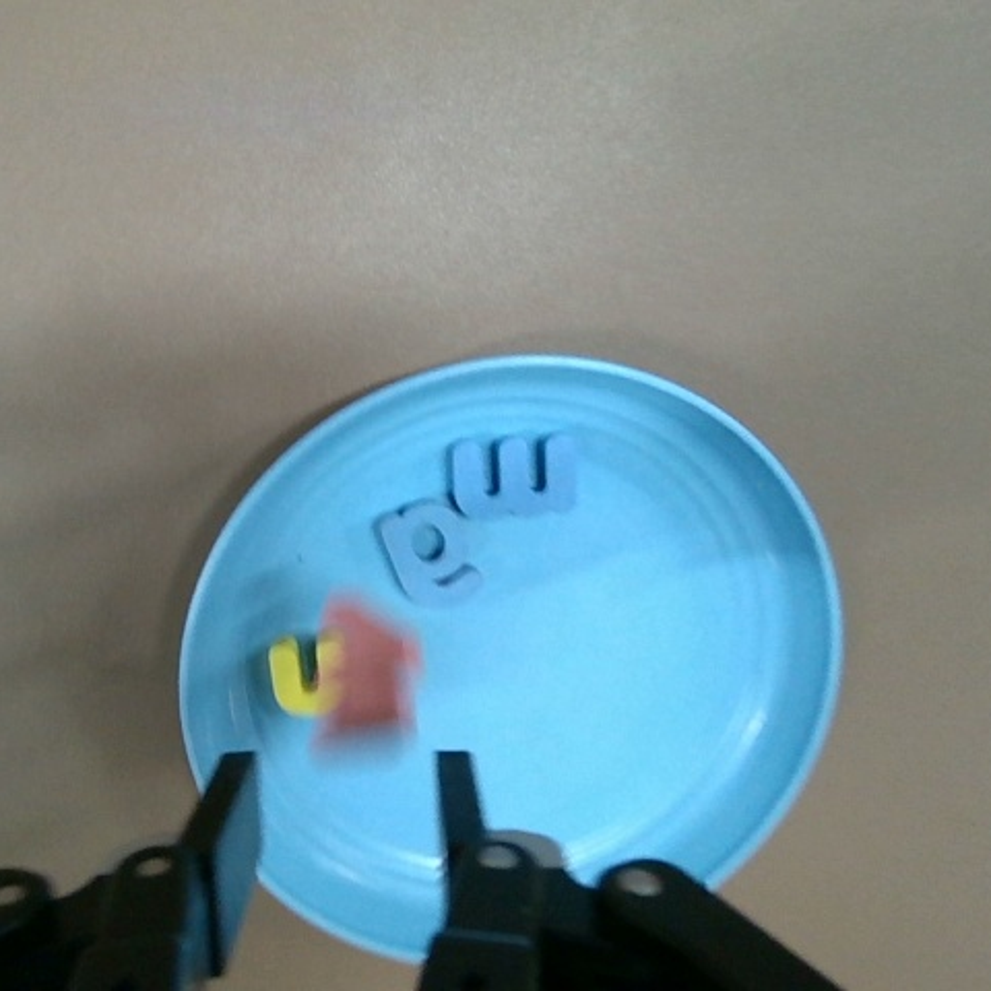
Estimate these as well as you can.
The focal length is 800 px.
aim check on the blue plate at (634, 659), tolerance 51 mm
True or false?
false
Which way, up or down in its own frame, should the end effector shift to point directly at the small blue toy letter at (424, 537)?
The gripper should go up.
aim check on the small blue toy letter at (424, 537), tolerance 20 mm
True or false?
false
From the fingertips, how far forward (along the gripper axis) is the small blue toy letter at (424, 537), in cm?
Estimated 8.0 cm.
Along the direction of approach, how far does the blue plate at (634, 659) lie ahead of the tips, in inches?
Roughly 3.6 in.
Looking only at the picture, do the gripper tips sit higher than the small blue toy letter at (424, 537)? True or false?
False.
